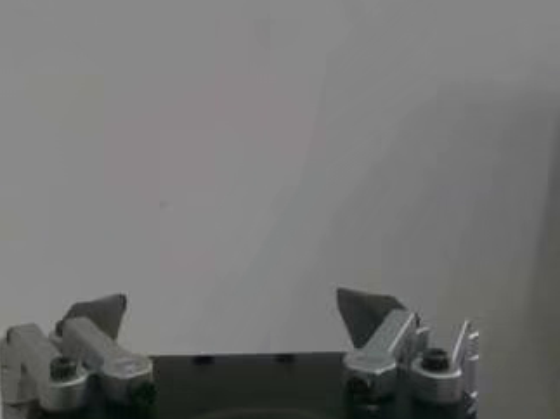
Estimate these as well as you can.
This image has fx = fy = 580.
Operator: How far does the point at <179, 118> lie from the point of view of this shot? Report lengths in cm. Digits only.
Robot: 53.2
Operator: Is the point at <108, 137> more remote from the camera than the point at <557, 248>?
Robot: No
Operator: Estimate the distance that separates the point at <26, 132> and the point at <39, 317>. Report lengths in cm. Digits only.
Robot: 16.8
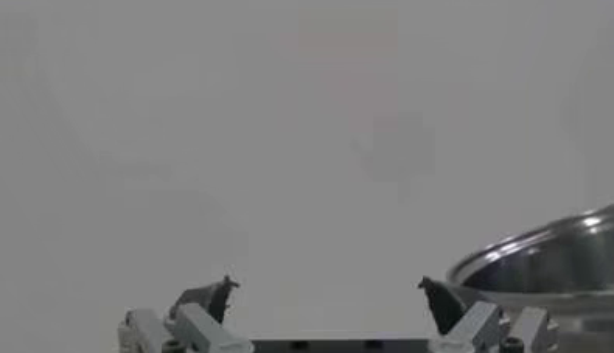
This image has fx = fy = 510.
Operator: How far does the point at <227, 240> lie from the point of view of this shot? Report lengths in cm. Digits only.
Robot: 60.3
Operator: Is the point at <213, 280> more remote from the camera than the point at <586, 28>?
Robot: No
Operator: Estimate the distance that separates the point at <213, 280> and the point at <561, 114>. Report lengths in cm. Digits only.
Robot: 51.2
